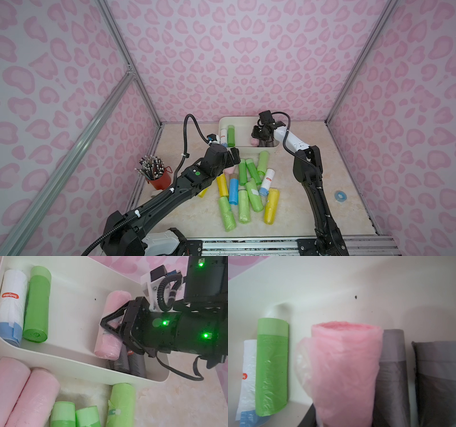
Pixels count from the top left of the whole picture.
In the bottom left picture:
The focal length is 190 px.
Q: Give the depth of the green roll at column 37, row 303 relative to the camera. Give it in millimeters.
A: 344 mm
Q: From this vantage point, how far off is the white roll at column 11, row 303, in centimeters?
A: 31 cm
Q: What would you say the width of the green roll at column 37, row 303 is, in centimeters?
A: 4 cm
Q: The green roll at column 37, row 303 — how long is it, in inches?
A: 6 in
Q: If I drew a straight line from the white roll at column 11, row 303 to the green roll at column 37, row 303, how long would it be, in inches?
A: 2 in
